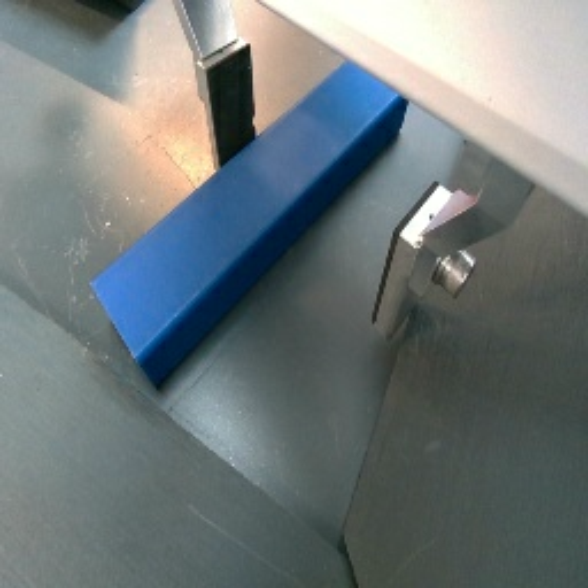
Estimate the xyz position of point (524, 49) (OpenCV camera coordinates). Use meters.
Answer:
(0.038, -0.029, 0.056)

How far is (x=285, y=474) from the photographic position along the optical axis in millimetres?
122

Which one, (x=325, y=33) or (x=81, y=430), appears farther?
(x=81, y=430)

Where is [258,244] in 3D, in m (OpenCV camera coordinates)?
(-0.011, -0.014, 0.135)

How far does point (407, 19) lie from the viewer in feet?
0.221

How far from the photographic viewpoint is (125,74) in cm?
20.0

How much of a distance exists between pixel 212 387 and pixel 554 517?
4.05 inches

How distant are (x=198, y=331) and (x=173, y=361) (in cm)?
1.2

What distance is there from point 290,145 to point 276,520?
108 mm

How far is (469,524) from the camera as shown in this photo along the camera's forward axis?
0.083m

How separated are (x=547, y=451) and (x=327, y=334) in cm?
7.7

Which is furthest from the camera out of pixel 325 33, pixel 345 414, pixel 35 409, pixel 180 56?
pixel 180 56

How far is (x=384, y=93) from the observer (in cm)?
16.6

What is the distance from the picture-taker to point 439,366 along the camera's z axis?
113 millimetres

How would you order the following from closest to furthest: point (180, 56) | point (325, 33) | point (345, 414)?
point (325, 33), point (345, 414), point (180, 56)

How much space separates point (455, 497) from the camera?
0.089m

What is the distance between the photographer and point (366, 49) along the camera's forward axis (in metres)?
0.073

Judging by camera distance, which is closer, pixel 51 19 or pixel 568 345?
pixel 568 345

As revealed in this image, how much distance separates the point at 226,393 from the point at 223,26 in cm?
11.7

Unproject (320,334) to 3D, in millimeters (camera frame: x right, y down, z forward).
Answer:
(13, 12, 142)

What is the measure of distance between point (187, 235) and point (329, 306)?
60 mm

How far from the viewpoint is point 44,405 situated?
103mm

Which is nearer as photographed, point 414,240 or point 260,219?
point 414,240
